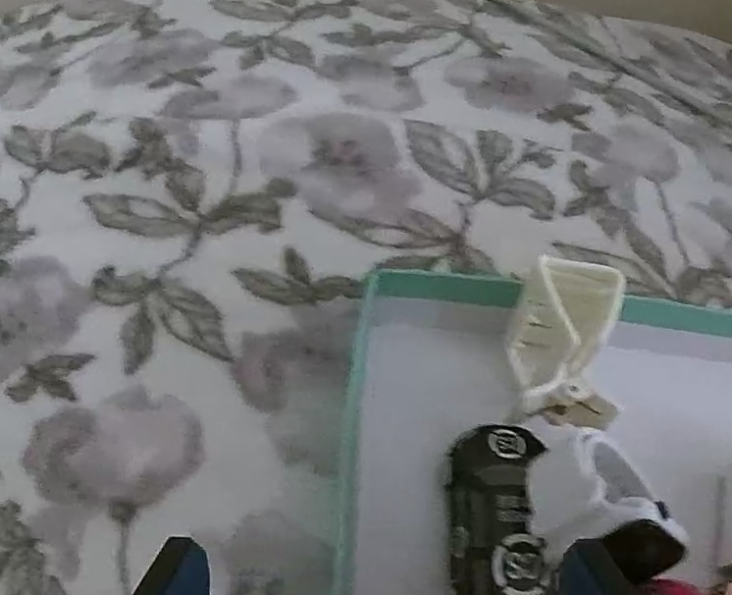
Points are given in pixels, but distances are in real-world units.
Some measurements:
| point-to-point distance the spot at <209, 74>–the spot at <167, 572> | 298 millimetres |
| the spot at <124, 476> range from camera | 192 millimetres |
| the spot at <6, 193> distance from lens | 265 millimetres |
